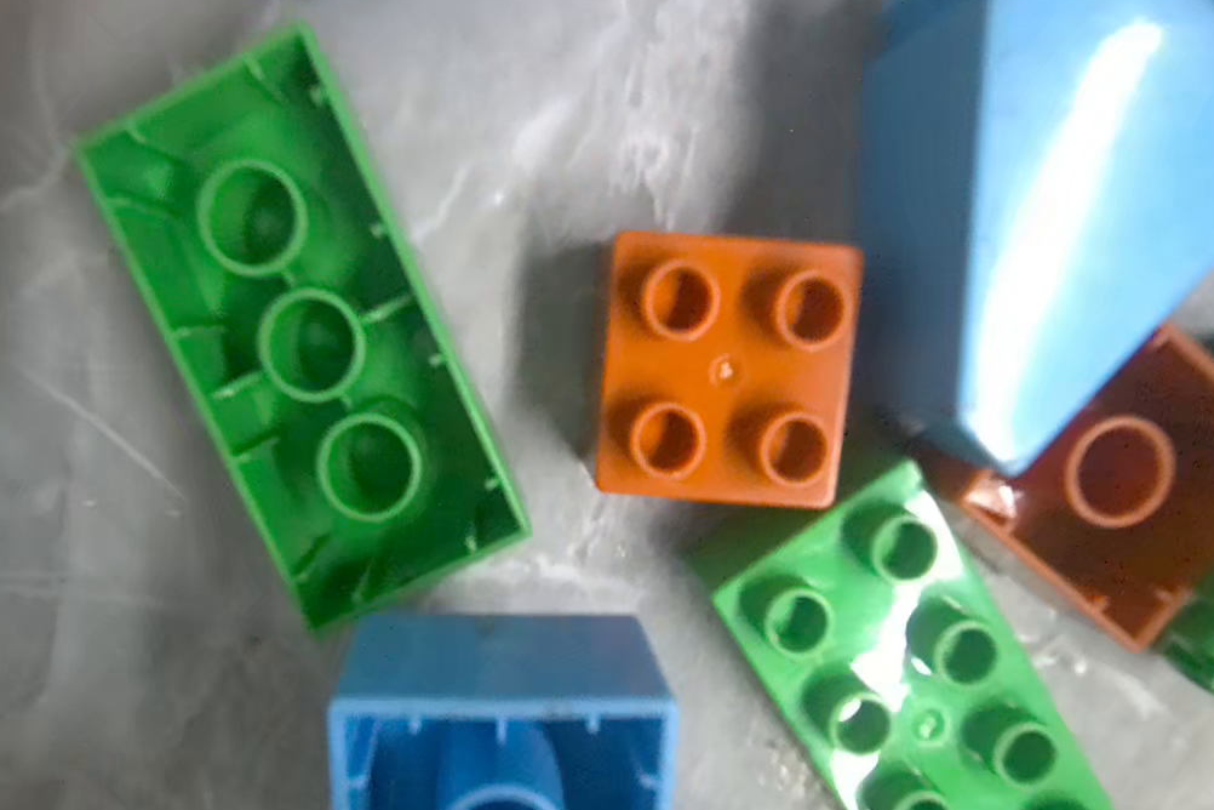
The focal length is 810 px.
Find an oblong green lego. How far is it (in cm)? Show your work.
Position in the image: (233, 180)
Edges: (190, 389), (421, 276)
Span in pixels = √((421 − 190)² + (389 − 276)²) = 257 px
True span ≈ 3.2 cm
Depth = focal length × true span / span in pixels = 810 × 3.2 / 257 = 10.1 cm
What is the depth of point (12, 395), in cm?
12.3
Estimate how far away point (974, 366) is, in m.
0.092
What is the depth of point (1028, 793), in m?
0.113
